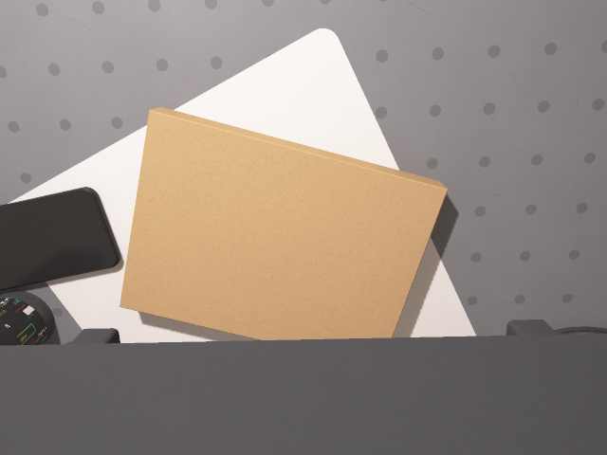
Is the separation between the phone at x=55, y=238 and the tool tip below 7 in? Return a boolean.
=> False
Is the separation between the box at x=272, y=234 and the tool tip below 6.7 in? Return a boolean.
=> False
Is the separation between the spot at x=75, y=163 and the tool tip below 20 in? Return a boolean.
=> True
Is the separation between the spot at x=507, y=24 and the tool tip below 30 in? Return a boolean.
=> True
Is the separation between the spot at x=49, y=209 and the tool tip below 30 in? Return a boolean.
=> True
